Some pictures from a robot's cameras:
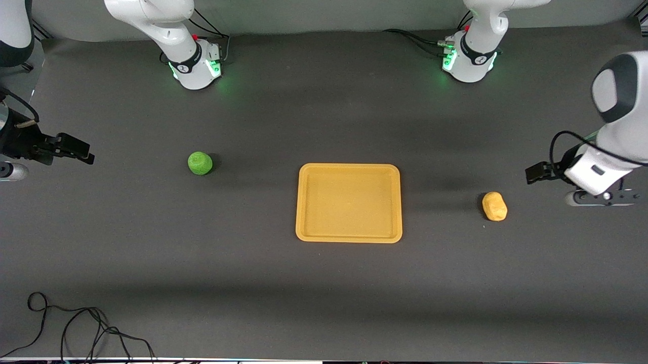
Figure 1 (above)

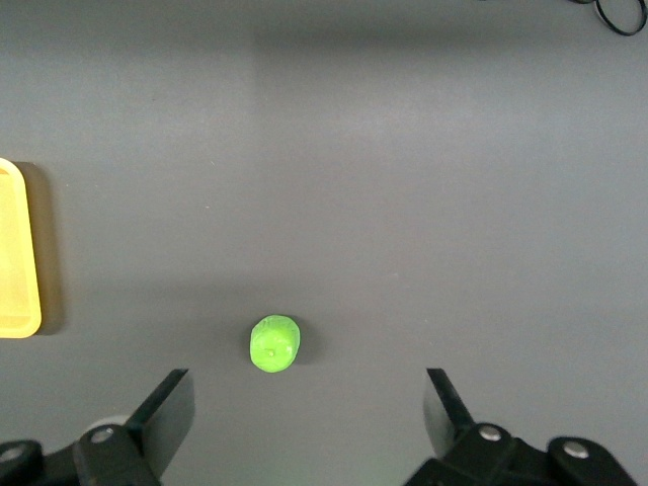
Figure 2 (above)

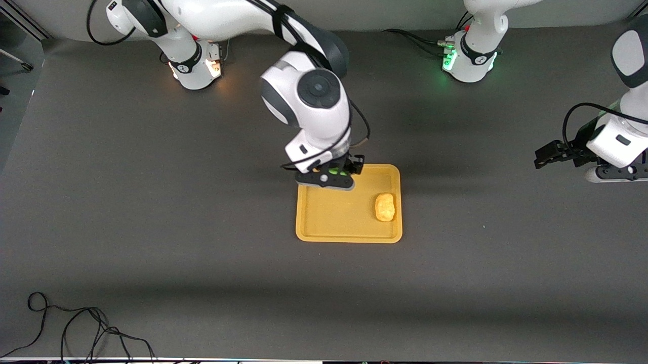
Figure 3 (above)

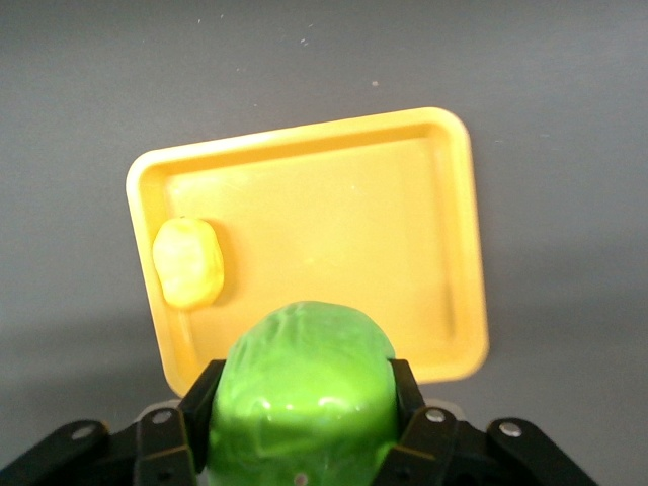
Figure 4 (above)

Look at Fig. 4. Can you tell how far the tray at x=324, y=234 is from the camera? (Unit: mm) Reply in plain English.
394 millimeters.
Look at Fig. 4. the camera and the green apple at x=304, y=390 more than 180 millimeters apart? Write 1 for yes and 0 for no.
0
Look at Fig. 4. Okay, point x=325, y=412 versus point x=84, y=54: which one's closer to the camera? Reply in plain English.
Point x=325, y=412 is in front.
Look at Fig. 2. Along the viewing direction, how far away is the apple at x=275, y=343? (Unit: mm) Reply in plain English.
Looks like 546 millimeters.
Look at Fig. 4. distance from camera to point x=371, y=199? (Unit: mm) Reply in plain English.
I'd say 388 millimeters.
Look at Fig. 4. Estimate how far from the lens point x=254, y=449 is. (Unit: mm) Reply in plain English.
The depth is 114 millimeters.
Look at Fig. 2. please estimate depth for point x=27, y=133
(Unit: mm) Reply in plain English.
552 millimeters, roughly.
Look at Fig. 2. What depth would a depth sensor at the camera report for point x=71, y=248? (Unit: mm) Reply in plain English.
Looks like 584 millimeters.
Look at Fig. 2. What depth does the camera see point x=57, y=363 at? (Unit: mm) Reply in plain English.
Around 621 millimeters.
